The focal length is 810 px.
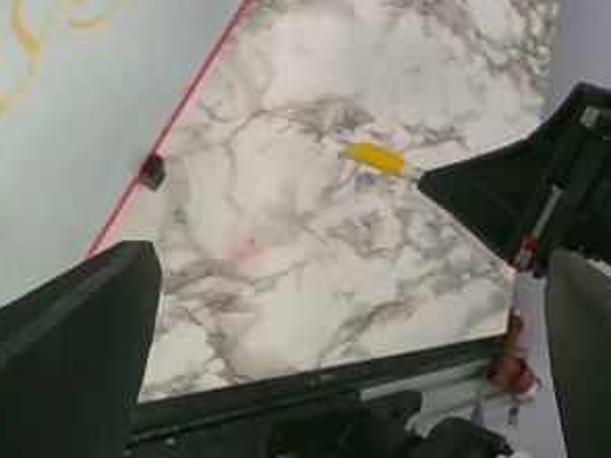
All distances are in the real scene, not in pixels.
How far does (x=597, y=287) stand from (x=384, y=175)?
1.882 feet

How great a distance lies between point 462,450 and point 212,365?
20.5 cm

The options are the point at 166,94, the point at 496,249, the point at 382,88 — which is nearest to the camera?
the point at 496,249

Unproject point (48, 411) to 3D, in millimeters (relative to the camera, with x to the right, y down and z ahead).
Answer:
(-32, 23, 108)

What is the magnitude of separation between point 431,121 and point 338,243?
0.153 meters

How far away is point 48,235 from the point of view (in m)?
0.409

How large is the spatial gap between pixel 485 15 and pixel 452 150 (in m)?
0.135

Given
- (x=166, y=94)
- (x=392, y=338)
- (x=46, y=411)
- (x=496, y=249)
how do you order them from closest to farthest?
1. (x=46, y=411)
2. (x=496, y=249)
3. (x=166, y=94)
4. (x=392, y=338)

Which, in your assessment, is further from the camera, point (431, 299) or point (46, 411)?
point (431, 299)

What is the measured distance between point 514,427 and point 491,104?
0.389 meters

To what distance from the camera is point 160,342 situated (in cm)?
54.8

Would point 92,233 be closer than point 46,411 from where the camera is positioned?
No

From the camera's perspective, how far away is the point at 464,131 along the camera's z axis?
77.1 centimetres

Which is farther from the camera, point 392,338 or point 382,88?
point 392,338

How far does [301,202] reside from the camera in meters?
0.621

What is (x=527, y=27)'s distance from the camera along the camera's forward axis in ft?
2.700

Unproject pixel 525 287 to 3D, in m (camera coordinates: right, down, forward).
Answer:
(0.253, 0.067, 0.924)

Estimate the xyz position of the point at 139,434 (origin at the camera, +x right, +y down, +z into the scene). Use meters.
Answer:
(-0.108, 0.134, 0.557)

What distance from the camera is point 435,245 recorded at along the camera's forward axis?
2.526ft

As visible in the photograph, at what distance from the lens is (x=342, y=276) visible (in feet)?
2.218

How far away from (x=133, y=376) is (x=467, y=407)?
0.775 m

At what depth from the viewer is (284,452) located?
0.657m

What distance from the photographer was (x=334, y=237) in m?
0.657
